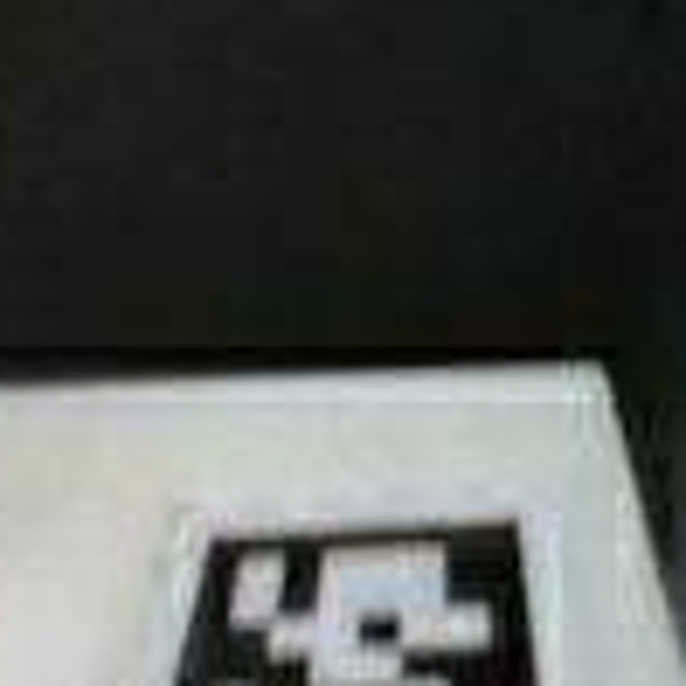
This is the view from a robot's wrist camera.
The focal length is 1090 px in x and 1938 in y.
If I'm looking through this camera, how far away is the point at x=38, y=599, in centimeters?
7.0 centimeters
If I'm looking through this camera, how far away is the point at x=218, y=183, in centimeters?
9.4 centimeters
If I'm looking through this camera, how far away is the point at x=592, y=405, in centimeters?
8.3 centimeters
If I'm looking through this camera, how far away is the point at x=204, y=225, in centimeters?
9.5 centimeters
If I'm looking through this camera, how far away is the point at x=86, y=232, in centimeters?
9.6 centimeters
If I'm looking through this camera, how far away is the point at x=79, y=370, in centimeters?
9.9 centimeters
